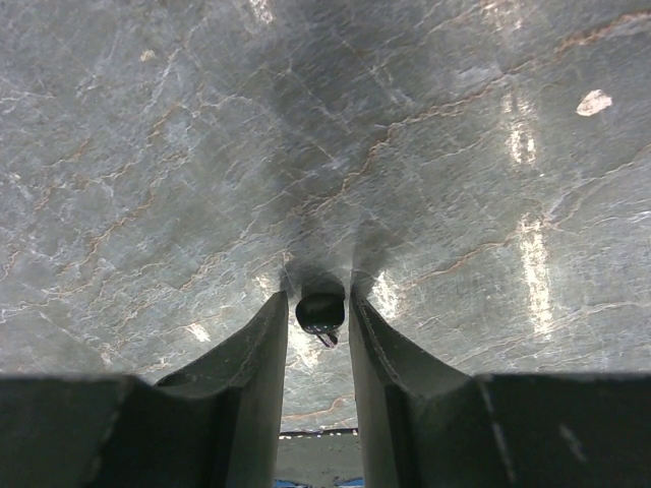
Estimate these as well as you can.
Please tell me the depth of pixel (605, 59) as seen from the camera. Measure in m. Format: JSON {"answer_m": 0.09}
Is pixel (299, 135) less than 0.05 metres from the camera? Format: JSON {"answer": false}
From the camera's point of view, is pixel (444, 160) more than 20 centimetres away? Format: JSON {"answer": false}
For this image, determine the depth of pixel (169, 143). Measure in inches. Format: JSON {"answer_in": 5}
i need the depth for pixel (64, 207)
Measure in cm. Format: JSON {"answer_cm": 14}
